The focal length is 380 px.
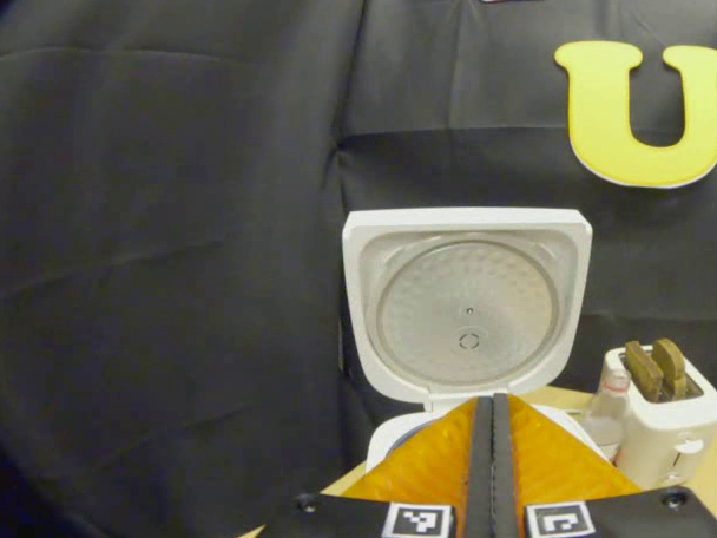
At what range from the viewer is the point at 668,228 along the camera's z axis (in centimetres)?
50.9

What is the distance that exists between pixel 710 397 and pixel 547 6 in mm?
914

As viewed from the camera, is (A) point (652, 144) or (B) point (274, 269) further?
(B) point (274, 269)

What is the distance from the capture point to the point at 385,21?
833 mm

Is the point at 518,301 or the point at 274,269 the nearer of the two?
the point at 518,301

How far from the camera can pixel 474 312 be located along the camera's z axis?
1.290 feet

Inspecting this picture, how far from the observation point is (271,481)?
0.839m

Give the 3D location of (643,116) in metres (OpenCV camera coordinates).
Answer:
(0.507, -0.327, 0.494)

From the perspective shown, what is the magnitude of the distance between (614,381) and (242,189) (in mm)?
757

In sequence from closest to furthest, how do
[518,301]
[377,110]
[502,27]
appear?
[518,301], [502,27], [377,110]

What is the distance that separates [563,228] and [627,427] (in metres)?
0.310

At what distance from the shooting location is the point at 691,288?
49.8 centimetres

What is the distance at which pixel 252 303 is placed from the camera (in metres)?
0.813

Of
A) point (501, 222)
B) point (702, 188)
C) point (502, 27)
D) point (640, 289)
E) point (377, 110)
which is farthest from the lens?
point (377, 110)

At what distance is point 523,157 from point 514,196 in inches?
3.66

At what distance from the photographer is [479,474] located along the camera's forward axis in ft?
0.277

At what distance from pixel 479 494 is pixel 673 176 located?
707mm

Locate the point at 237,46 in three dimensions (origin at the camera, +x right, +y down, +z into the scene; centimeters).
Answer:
(-31.1, -50.8, 65.7)

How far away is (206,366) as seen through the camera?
0.734 meters

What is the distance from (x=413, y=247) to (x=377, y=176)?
57.7 cm

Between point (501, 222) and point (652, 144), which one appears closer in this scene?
point (501, 222)

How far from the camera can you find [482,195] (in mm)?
735

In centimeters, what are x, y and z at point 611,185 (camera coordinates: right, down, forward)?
(45.9, -17.4, 56.3)
